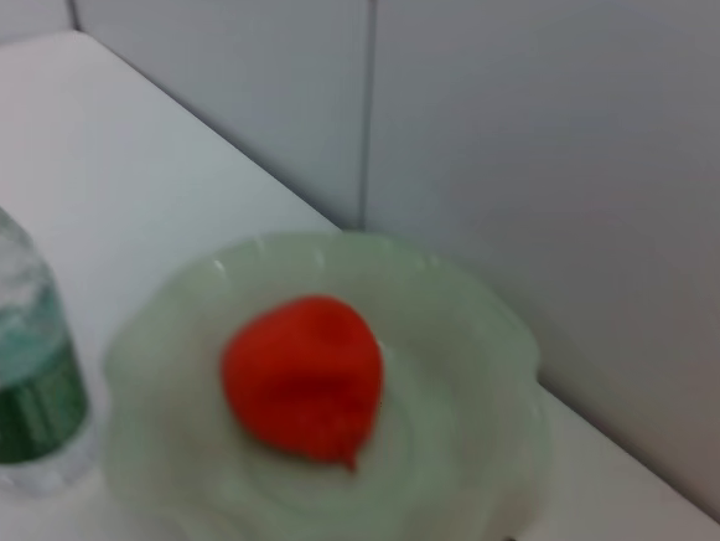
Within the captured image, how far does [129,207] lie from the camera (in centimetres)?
53.6

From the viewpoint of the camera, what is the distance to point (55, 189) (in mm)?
546

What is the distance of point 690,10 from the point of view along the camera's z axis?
0.299m

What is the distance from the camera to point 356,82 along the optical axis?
0.470 m

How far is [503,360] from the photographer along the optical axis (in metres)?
0.394

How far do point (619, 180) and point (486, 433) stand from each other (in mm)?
145

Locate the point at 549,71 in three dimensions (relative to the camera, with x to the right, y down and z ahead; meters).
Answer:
(0.092, -0.096, 0.361)

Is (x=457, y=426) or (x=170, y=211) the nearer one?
(x=457, y=426)

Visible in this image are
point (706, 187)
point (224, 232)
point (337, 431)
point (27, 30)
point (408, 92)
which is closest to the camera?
point (706, 187)

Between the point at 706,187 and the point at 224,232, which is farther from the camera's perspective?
the point at 224,232

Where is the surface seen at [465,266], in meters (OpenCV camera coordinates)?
(0.066, -0.003, 0.470)

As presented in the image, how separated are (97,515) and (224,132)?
1.131 feet

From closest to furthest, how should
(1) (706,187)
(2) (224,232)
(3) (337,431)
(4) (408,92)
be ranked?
(1) (706,187)
(3) (337,431)
(4) (408,92)
(2) (224,232)

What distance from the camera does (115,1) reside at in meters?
0.660

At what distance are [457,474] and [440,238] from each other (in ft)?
0.509

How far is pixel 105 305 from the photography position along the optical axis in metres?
0.464

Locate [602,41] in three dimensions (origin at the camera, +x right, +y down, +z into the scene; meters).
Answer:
(0.108, -0.102, 0.333)

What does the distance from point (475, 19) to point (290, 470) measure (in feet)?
0.809

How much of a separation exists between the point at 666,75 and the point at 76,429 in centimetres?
31.5

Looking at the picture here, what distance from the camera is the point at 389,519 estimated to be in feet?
1.197

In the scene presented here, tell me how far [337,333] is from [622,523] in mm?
172

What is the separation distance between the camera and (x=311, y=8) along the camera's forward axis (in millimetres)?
470

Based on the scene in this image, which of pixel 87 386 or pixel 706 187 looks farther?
pixel 87 386
